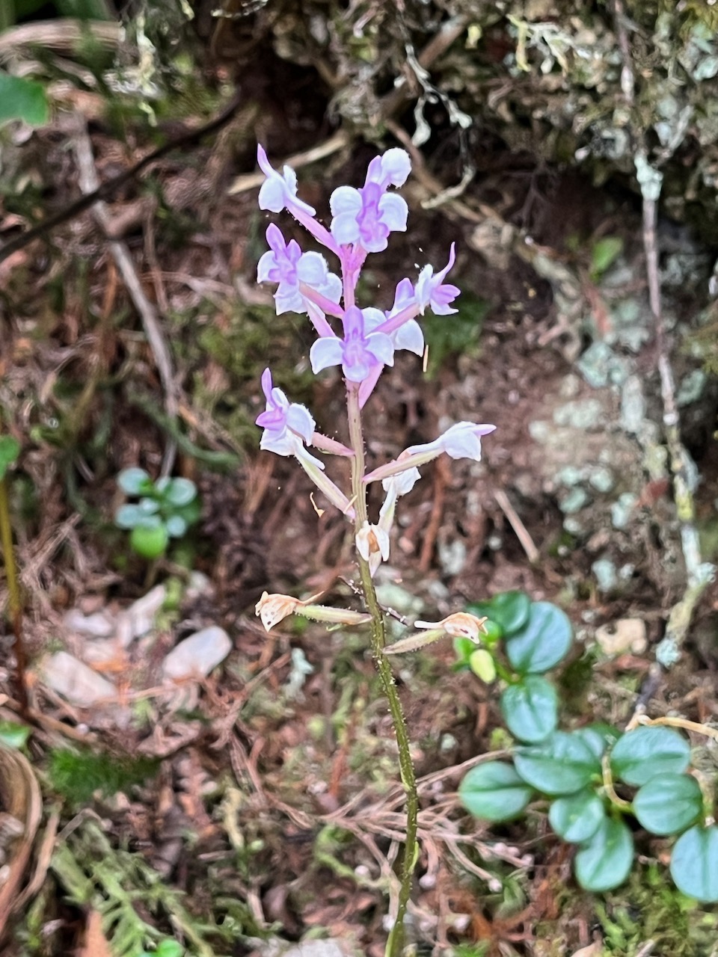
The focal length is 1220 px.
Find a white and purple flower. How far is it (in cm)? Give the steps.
Location: (372, 205)
Endpoints: (345, 245), (404, 150)
Apparent size = √((404 − 345)² + (245 − 150)²) = 112 px
Physical size ≈ 1.5 cm
Distance = focal length × physical size / apparent size = 1220 × 1.5 / 112 = 16.3 cm
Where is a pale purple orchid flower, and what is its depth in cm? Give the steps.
Location: (430, 451)
Endpoints: (364, 478), (495, 428)
Apparent size = √((495 − 364)² + (478 − 428)²) = 140 px
Physical size ≈ 2.0 cm
Distance = focal length × physical size / apparent size = 1220 × 2.0 / 140 = 17.4 cm
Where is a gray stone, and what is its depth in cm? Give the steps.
Location: (75, 680)
Endpoints: (41, 662), (113, 700)
Apparent size = √((113 − 41)² + (700 − 662)²) = 81 px
Physical size ≈ 1.7 cm
Distance = focal length × physical size / apparent size = 1220 × 1.7 / 81 = 25.6 cm
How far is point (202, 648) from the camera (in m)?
0.269
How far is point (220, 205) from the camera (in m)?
0.294
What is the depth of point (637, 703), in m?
0.235
